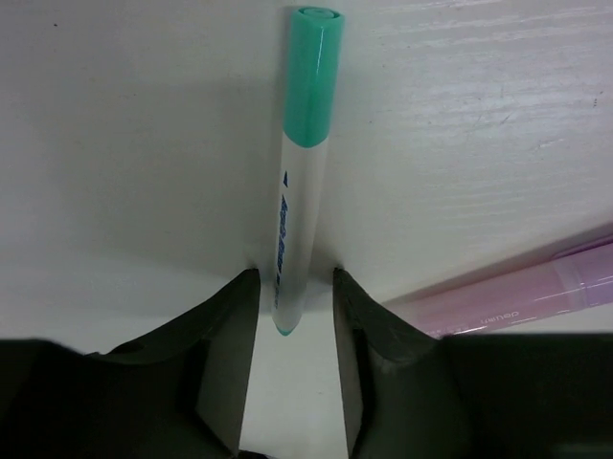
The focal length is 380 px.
estimated 3D distance, the point at (448, 131) to the point at (116, 39): 9.0cm
the point at (515, 104) z-depth: 10.0cm
the point at (448, 131) behind the point at (363, 328) (depth): 2.2cm
farther from viewpoint the point at (175, 21) vs the point at (435, 147): The point at (435, 147)
camera range to the point at (116, 39): 9.0cm
the point at (589, 126) distance from the point at (435, 147): 4.3cm
